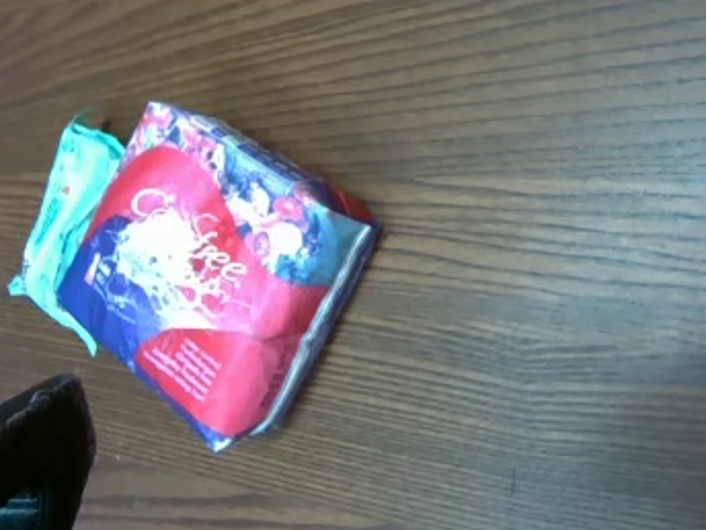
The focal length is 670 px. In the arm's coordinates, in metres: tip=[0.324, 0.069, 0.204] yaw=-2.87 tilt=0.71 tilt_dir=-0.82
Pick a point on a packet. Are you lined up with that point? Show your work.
Packet: pixel (212, 276)
Where the gripper would land if lowered straight down: (587, 336)
Error right in the image ≈ -0.156 m
Error up in the image ≈ 0.024 m
Image right, in the arm's axes = (cos(yaw), sin(yaw)) = (cos(-2.87), sin(-2.87)) = (-0.963, -0.268)
Image up, in the arm's axes = (-sin(yaw), cos(yaw)) = (0.268, -0.963)
Move = error right × image right + error up × image up = -0.156 × (-0.963, -0.268) + 0.024 × (0.268, -0.963) = (0.157, 0.019) m
New position = tip + move = (0.324, 0.069) + (0.157, 0.019) = (0.481, 0.088) m
Length of the move = √(0.157² + 0.019²) = 0.158 m
Lined up (within 0.02 m)? 0.158 ≥ 0.02, so no
